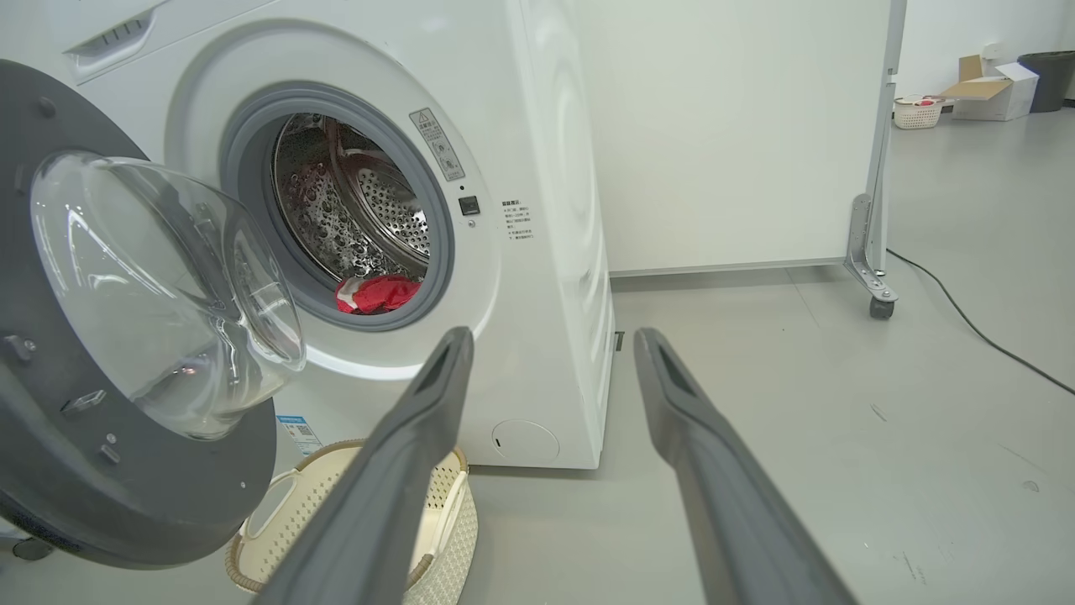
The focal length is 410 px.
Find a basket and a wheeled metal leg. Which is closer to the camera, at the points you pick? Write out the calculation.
Basket: pixel (446, 540), depth ≈ 43.9 cm
Wheeled metal leg: pixel (883, 303), depth ≈ 80.2 cm
Compare the depths: 43.9 < 80.2
Closer: basket
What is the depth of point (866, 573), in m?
0.449
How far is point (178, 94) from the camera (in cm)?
44.1
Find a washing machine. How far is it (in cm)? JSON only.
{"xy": [379, 118], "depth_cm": 41.7}
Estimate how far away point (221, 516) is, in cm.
31.1
